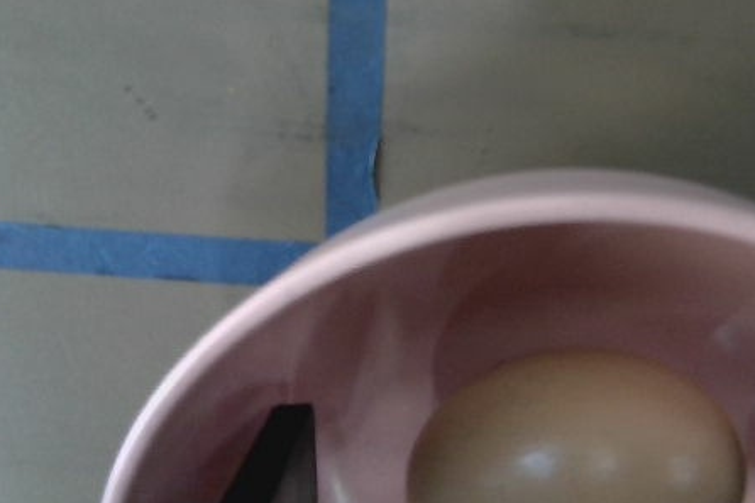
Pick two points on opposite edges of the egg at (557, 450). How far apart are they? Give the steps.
True size ≈ 5.5 cm
Opposite edges: (413, 450), (740, 450)
Apparent size = 740 − 413 = 327 px
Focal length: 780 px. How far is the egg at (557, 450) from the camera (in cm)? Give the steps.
Distance = focal length × true size / apparent size = 780 × 5.5 / 327 = 13.1 cm
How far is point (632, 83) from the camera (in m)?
0.141
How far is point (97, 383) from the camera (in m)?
0.160
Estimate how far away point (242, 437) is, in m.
0.134
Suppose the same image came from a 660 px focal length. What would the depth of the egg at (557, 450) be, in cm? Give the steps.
Distance = focal length × true size / apparent size = 660 × 5.5 / 327 = 11.1 cm
